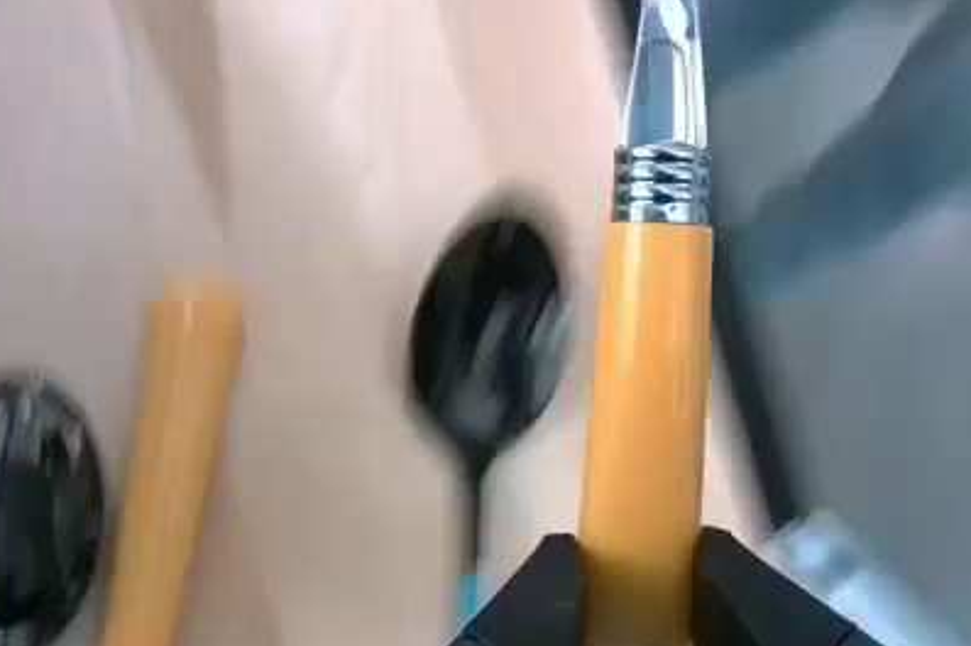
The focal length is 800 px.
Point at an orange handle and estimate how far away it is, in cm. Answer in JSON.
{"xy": [165, 502], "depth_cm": 17.9}
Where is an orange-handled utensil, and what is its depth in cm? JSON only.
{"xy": [654, 353], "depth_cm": 9.9}
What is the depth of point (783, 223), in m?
0.26
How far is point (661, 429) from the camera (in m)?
0.10
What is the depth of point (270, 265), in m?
0.19
